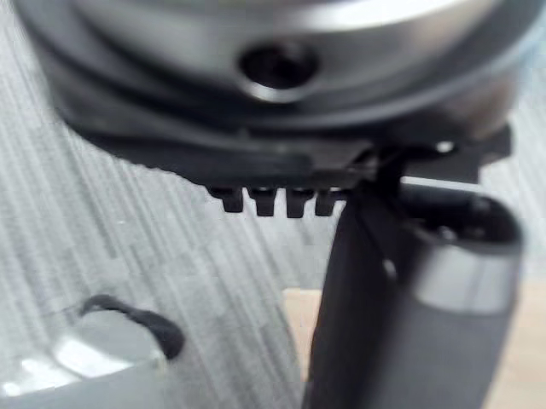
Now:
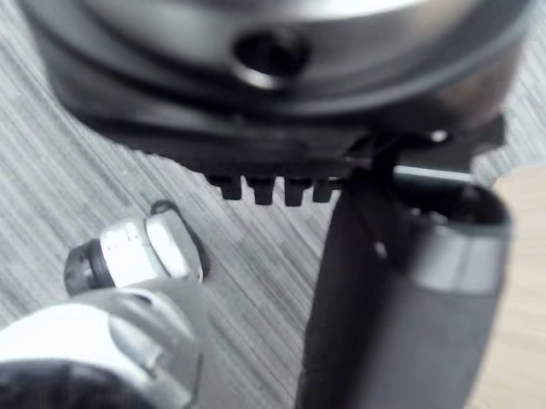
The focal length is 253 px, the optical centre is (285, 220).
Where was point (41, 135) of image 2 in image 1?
[47, 170]
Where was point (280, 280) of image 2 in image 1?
[254, 367]
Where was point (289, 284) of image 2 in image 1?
[263, 372]
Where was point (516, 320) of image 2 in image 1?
out of view
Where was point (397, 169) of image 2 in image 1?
moved
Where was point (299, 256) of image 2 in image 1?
[280, 340]
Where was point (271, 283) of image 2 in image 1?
[244, 368]
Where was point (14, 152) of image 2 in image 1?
[13, 182]
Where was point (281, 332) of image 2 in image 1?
out of view
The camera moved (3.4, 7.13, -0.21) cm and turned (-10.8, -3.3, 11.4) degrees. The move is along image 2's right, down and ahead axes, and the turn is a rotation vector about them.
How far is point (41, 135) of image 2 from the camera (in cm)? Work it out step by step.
Same point in image 1: (47, 170)
Lens distortion: small
With the camera's turn undone = (47, 170) rotated by (10.8, 3.3, -11.4) degrees = (55, 170)
Parallax in y = 170 - 135 = 35 px
Pixels from centre = 170 - 220 = -50 px
Depth = (focal length * move down - pixels from centre * move ahead) / parallax = (253 * 7.13 - (-50) * (-0.21)) / 35 = (1803.89 - 10.5) / 35 = 1793.39 / 35 = 51.2 cm
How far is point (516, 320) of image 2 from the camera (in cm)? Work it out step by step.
Same point in image 1: out of view, so can't triangulate
Estimated depth: about 49.7 cm
